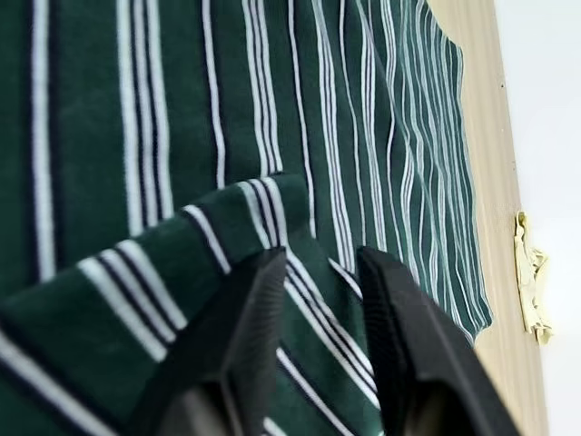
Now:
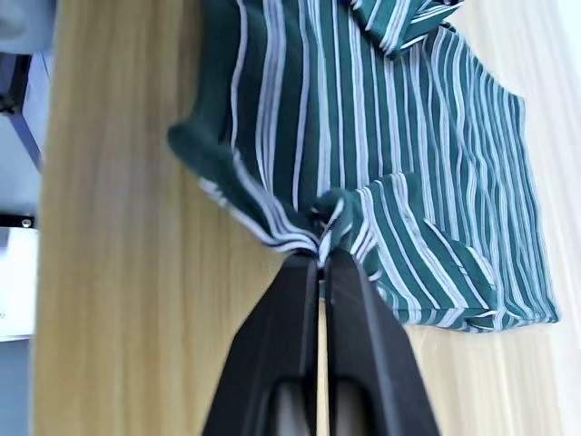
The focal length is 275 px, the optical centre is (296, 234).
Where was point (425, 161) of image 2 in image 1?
[323, 128]
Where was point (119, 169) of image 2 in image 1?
out of view
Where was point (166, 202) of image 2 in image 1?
out of view
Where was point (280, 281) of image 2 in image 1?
on the gripper
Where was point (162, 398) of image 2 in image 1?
out of view
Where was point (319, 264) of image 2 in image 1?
moved
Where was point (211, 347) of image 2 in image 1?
out of view
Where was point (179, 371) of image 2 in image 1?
out of view
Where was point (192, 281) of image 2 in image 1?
out of view
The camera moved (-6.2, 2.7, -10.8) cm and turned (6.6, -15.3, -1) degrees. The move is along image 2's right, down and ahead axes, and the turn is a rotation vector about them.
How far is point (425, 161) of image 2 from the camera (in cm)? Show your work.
Same point in image 1: (323, 128)
Lens distortion: small
Without the rotation = (323, 128) rotated by (-6.6, 15.3, 1) degrees = (400, 159)
Parallax in x = 400 - 425 = -25 px
Pixels from centre = 400 - 296 = 104 px
Depth = (focal length * move right - pixels from centre * move ahead) / parallax = (275 * (-6.2) - 104 * (-10.8)) / (-25) = (-1705 - (-1123.2)) / (-25) = -581.8 / (-25) = 23.3 cm
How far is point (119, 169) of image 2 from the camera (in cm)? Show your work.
Same point in image 1: out of view, so can't triangulate
Depth by eye: about 12.3 cm
